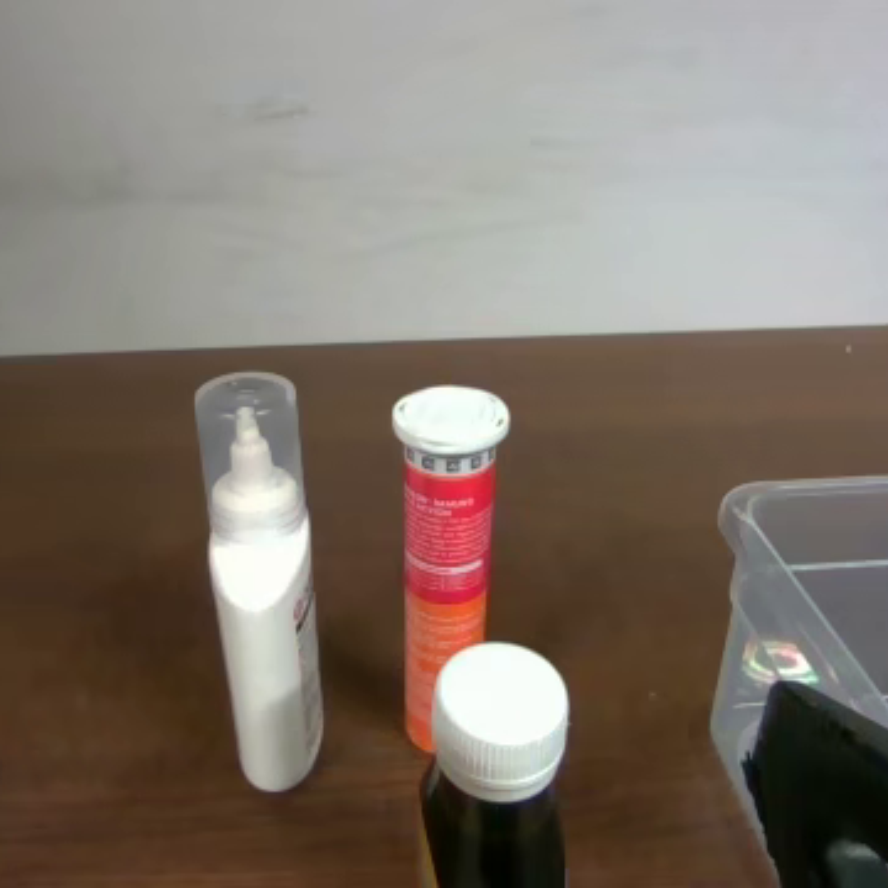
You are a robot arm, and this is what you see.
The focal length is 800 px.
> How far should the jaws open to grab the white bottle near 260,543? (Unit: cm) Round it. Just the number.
3
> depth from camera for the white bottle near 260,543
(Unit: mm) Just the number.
243
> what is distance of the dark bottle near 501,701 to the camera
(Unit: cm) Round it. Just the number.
18
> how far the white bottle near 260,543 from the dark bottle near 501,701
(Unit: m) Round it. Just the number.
0.10
